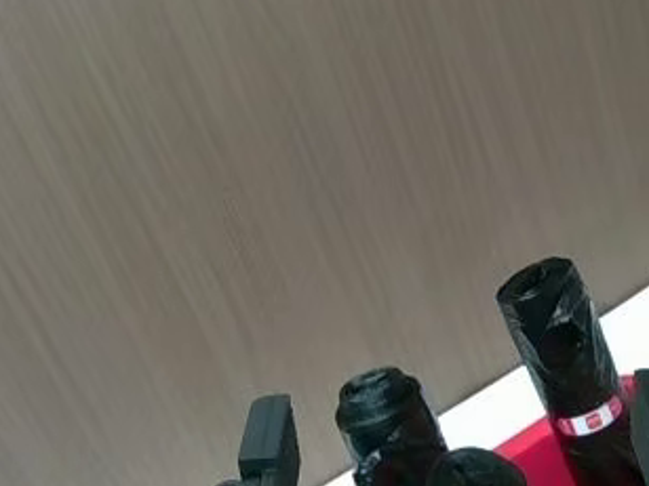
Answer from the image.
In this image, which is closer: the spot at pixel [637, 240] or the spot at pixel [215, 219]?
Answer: spot at pixel [215, 219]
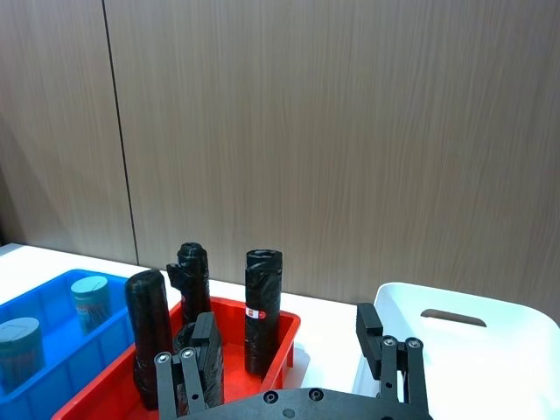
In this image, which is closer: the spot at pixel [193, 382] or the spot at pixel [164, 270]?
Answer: spot at pixel [193, 382]
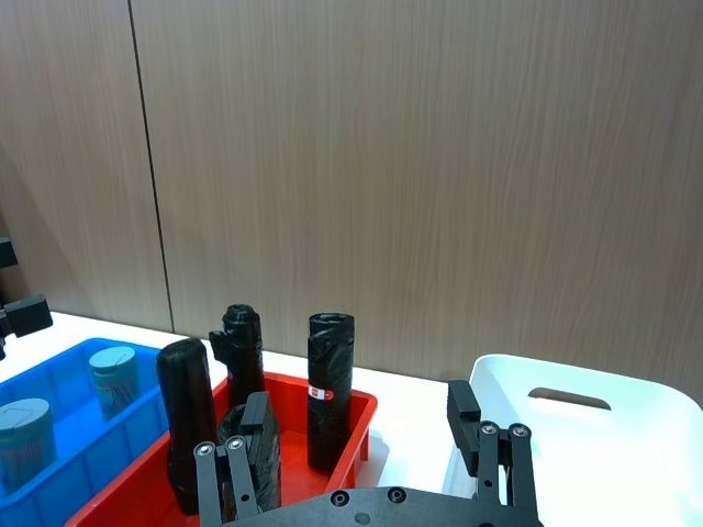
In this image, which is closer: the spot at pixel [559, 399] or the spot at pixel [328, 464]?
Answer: spot at pixel [328, 464]
